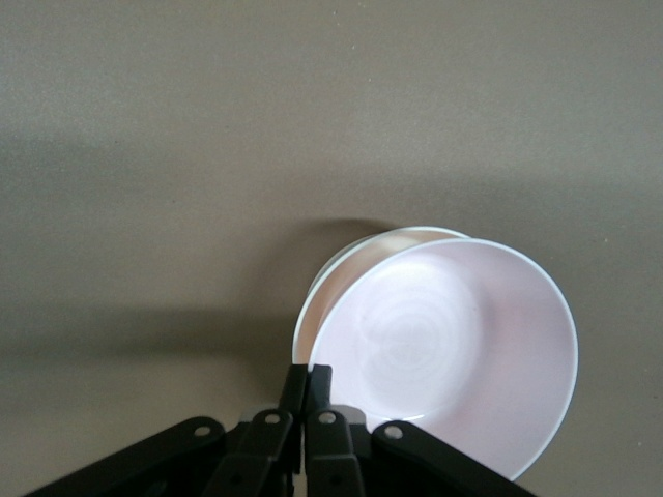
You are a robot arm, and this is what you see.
Does the white bowl @ 348,264 lie beyond 300 mm of the camera? (yes/no)
No

Taking depth into account, what's the distance between the spot at 485,194 and the white bowl @ 348,264, in millimetres? Just the number.
92

Range to the spot at 239,76, in millimetres? Just the number.
187

depth of the spot at 23,122
Answer in millimetres. Just the number.
173

Depth of the spot at 549,177 from the viewer, in millimetres? Just the number.
231

I'm trying to figure out if the spot at 48,106 or the spot at 27,437 is closer to the camera. Which?
spot at 48,106

I need to know which is nearer the camera, the spot at 485,194 or the spot at 498,250.
spot at 498,250

What's the length of the vector from the spot at 27,437 to the spot at 498,250, in millimetres? Just the number.
245

